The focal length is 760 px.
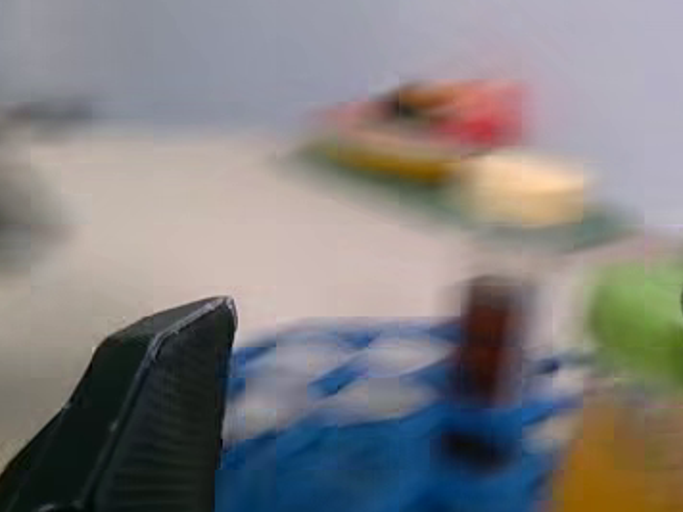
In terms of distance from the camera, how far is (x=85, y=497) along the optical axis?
0.198 ft

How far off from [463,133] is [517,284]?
531 mm

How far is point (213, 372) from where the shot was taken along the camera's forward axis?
0.095 metres

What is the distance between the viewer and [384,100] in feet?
2.369

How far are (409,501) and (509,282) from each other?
0.067 metres

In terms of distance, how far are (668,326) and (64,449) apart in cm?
8.8

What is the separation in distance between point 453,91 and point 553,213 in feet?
1.837

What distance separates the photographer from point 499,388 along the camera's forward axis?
22.2 centimetres

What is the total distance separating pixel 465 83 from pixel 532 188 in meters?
0.569

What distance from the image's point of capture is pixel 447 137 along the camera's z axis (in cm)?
70.8

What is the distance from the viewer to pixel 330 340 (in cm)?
26.1

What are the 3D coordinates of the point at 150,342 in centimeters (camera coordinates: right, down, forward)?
(-1.9, 0.9, 7.9)

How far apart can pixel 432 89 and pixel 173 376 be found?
2.310 feet

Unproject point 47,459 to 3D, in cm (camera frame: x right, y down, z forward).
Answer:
(-2.5, 1.7, 6.5)

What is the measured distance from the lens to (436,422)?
219 millimetres

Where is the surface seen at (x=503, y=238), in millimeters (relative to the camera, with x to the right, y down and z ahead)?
(44, -5, 204)

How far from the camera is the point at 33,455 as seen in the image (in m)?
0.066

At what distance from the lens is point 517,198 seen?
199 millimetres

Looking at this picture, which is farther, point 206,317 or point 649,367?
point 649,367
